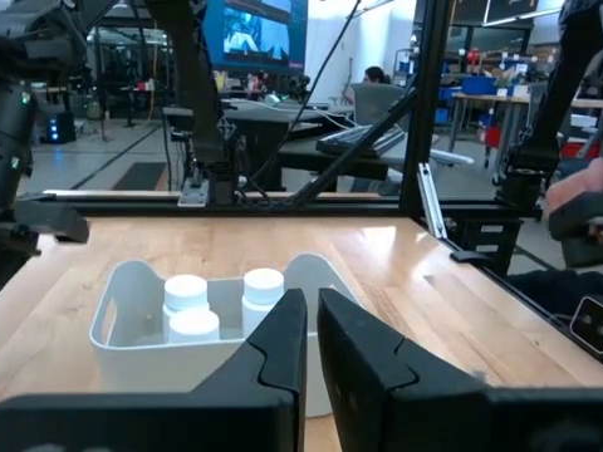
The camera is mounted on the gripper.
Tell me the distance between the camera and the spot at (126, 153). About 3.87m
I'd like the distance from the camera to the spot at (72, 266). About 0.51m
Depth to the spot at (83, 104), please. About 4.26m
